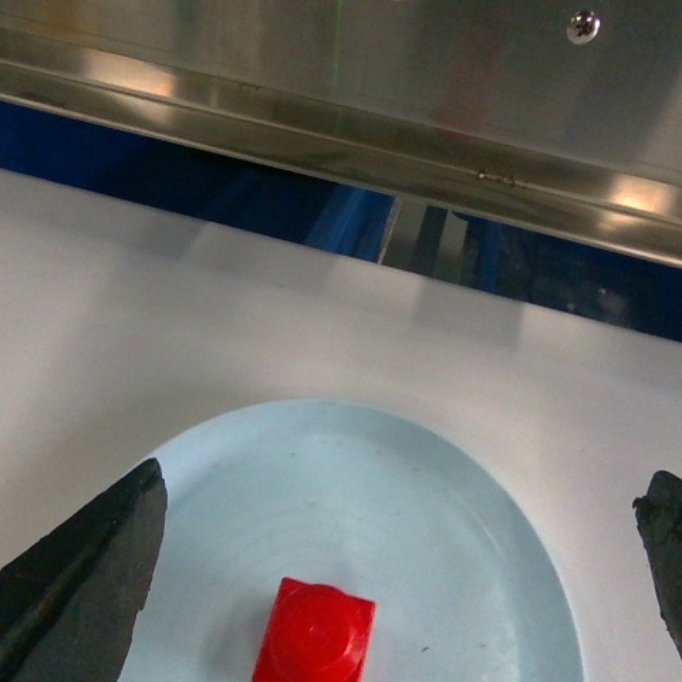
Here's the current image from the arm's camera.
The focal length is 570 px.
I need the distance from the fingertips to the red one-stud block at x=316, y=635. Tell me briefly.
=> It's 75 mm.
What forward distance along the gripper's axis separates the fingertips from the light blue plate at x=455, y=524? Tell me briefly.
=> Around 86 mm forward.
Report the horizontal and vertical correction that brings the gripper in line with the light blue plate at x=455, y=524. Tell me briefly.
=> You'd go 31 mm right and 104 mm down.
